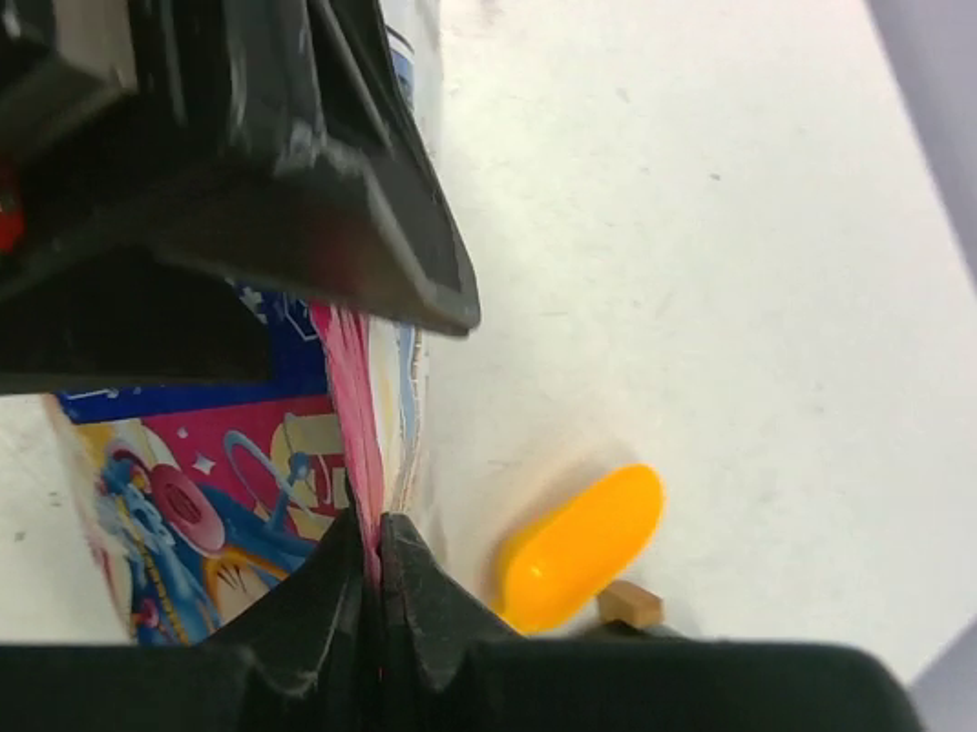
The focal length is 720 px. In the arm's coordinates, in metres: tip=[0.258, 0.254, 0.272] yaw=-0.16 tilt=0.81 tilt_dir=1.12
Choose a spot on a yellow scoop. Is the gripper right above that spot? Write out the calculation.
Yellow scoop: pixel (557, 564)
Where the gripper would land: (242, 422)
Offset right in the image ~ 0.183 m
Offset up in the image ~ -0.087 m
Image right, in the arm's axes = (cos(yaw), sin(yaw)) = (cos(-0.16), sin(-0.16)) = (0.987, -0.159)
Image up, in the arm's axes = (-sin(yaw), cos(yaw)) = (0.159, 0.987)
Move = offset right * image right + offset up * image up = 0.183 * (0.987, -0.159) + (-0.087) * (0.159, 0.987) = (0.167, -0.115) m
Target = tip + move = (0.258, 0.254) + (0.167, -0.115) = (0.425, 0.139) m
Distance to move = sqrt(0.167**2 + (-0.115)**2) = 0.203 m
Lined up (within 0.02 m)? 0.203 >= 0.02, so no
